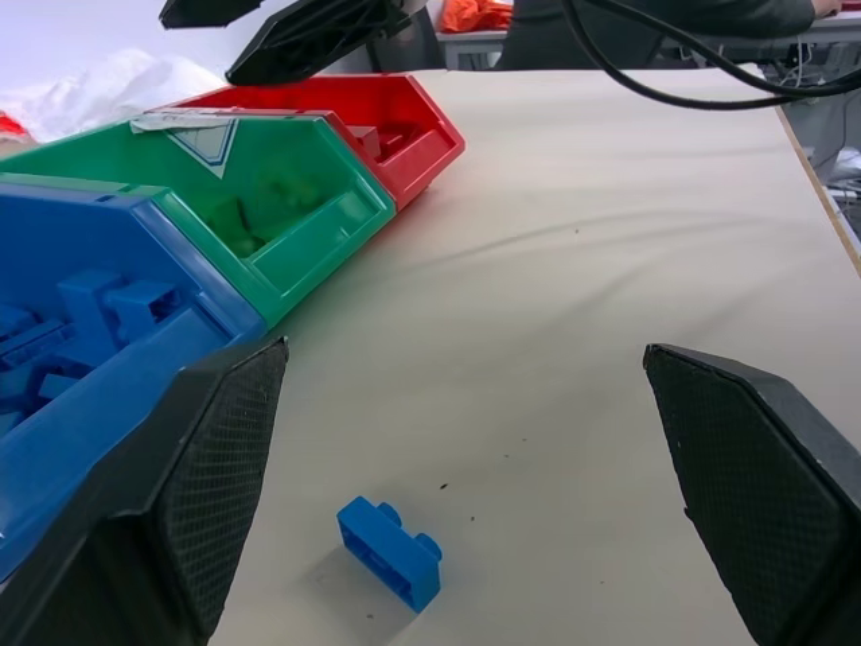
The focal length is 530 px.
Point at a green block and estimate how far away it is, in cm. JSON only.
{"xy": [293, 202], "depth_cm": 29.6}
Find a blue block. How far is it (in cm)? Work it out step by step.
Location: (405, 561)
Endpoints: (347, 505), (439, 590)
Size in pixels = √((439 − 347)² + (590 − 505)²) = 125 px
True size ≈ 3.4 cm
Depth = focal length × true size ÷ size in pixels = 530 × 3.4 ÷ 125 = 14.4 cm
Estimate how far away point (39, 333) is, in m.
0.224
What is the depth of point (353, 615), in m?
0.140
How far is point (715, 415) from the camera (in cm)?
7.9
